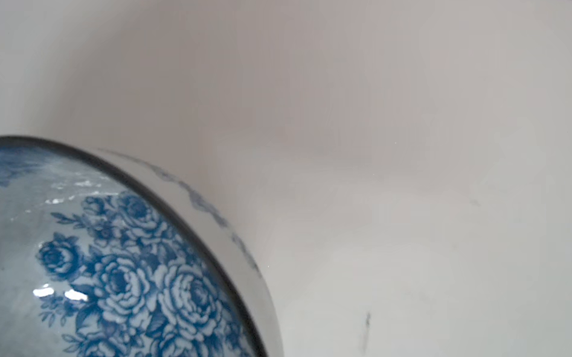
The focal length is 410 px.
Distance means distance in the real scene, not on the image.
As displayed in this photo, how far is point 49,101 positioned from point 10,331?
0.274 ft

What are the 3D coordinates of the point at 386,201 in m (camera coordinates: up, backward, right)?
(-0.008, -0.167, 0.041)

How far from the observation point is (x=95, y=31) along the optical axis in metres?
0.166

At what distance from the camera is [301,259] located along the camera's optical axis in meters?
0.163

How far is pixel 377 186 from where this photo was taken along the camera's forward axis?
0.168 meters

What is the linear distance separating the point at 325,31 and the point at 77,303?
0.444 feet

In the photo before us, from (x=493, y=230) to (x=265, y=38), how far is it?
11.9 centimetres

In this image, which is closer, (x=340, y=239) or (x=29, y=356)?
(x=29, y=356)

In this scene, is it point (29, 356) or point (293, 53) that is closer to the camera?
point (29, 356)

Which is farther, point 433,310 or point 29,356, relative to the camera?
point 433,310

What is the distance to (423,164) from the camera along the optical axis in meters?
0.169

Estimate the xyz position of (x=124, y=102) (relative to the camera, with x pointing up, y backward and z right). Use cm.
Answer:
(2.9, -16.4, -6.6)

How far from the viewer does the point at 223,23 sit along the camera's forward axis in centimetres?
17.0

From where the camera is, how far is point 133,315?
5.13 inches

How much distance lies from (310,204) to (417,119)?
5.5 centimetres

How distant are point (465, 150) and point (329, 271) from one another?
73 millimetres

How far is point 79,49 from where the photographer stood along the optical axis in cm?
16.5

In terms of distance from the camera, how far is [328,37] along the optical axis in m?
0.172

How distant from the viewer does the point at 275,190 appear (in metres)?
0.165

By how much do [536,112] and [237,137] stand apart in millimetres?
126

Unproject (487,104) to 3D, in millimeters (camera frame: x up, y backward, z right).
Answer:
(29, -173, 84)
